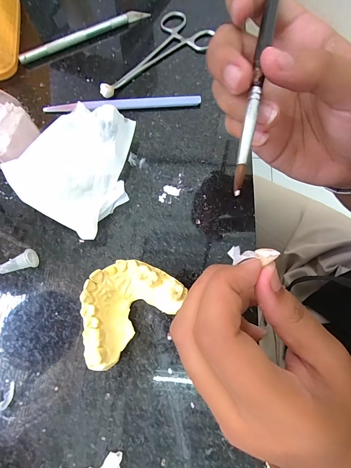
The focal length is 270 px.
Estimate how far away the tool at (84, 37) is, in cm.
26.7
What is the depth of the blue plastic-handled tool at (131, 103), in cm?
24.0
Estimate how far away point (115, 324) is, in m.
0.159
